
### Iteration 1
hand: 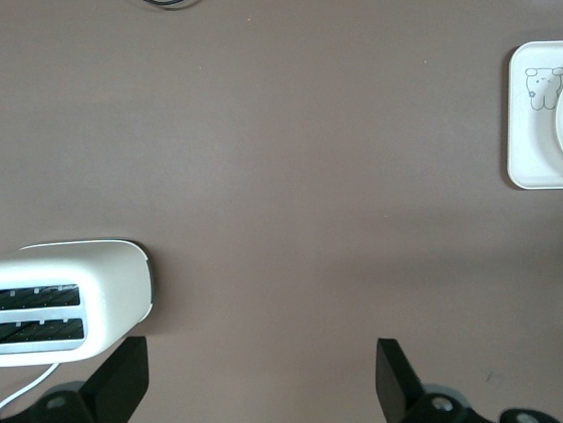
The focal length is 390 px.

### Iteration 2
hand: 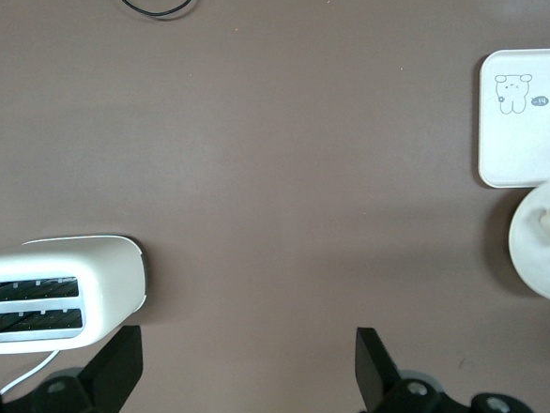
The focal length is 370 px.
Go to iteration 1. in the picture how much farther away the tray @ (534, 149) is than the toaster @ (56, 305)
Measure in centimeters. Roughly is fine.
around 10 centimetres
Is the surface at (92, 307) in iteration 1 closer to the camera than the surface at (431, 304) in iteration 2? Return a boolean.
true
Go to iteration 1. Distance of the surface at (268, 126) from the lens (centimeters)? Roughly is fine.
around 60 centimetres
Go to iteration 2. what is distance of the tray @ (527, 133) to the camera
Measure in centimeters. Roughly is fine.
around 60 centimetres
